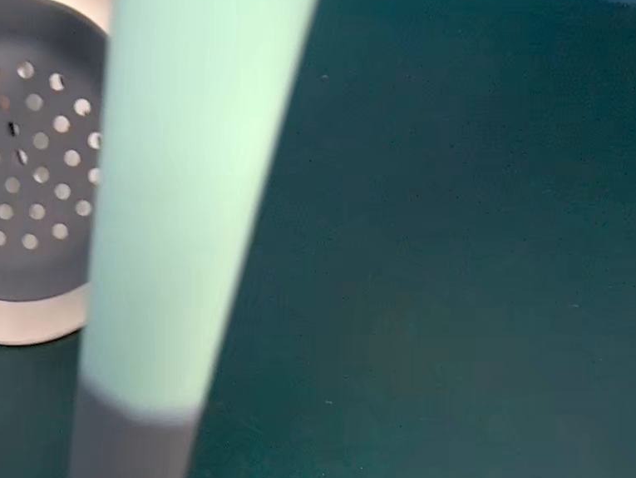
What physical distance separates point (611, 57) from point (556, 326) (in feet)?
0.876

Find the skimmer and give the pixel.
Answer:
(56, 76)

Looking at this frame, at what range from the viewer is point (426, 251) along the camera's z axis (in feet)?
1.235

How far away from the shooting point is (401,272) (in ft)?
1.189

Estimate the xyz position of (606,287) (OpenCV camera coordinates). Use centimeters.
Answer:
(15.1, 2.9, 37.2)

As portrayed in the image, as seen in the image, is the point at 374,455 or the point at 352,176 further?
the point at 352,176

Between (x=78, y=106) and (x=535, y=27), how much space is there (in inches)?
18.09

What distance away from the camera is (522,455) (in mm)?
295

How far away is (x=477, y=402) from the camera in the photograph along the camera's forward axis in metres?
0.311

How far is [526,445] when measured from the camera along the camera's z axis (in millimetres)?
299

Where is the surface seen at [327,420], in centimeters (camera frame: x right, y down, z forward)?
(0.4, 8.7, 29.1)

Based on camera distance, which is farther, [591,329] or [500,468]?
[591,329]

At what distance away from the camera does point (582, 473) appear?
0.964ft

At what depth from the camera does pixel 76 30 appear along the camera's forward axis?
19.1 cm

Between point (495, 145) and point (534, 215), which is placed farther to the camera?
point (495, 145)

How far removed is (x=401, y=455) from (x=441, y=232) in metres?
0.147

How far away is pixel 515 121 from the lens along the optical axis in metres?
0.470

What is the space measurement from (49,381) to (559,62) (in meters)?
0.449
